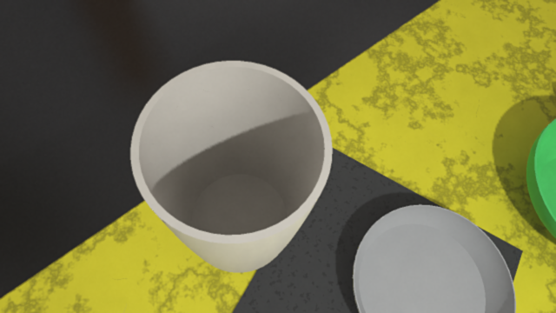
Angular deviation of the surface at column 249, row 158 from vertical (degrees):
3
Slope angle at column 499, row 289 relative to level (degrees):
65
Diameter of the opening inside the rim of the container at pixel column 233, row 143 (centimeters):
10.7
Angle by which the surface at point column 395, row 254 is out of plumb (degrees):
90
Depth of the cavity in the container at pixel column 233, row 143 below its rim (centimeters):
17.7
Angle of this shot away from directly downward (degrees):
23
